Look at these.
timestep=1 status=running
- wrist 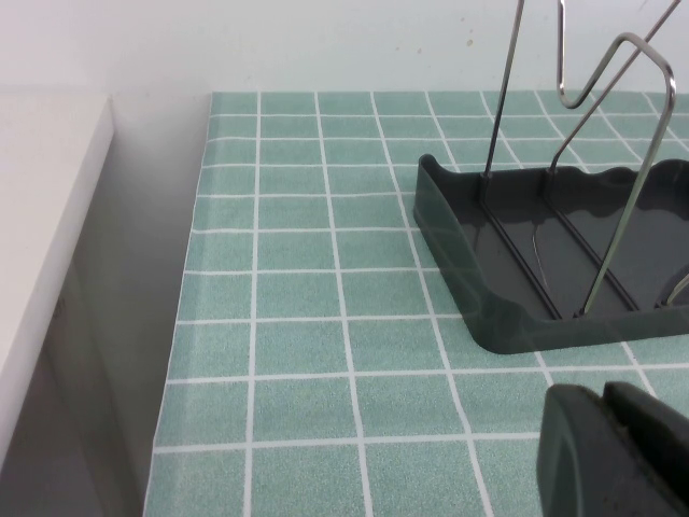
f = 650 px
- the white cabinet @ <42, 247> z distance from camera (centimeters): 43.0
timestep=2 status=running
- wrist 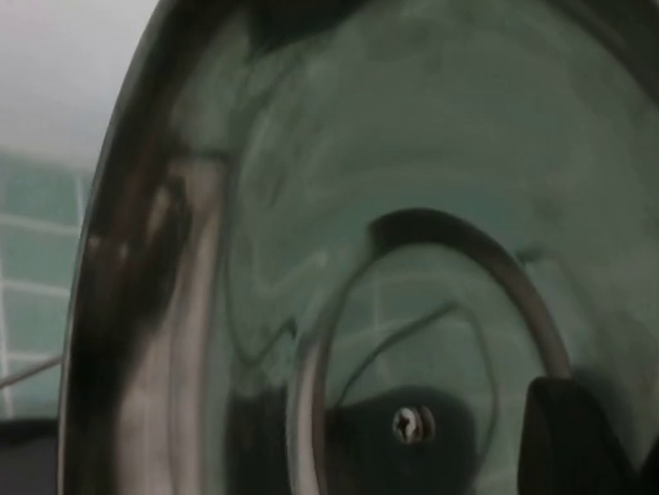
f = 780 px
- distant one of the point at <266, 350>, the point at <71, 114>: point at <71, 114>
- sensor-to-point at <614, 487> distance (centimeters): 8.3
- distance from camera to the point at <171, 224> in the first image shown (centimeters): 69.6
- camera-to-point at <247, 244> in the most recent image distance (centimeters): 22.1
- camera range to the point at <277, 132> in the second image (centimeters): 20.6
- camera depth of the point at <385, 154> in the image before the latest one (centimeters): 52.3
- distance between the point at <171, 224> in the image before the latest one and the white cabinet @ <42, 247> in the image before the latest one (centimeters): 26.8
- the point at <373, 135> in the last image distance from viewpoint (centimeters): 18.6
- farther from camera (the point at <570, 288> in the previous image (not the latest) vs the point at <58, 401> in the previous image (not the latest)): point at <58, 401> in the previous image (not the latest)
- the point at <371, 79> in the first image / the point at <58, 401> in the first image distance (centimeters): 47.1
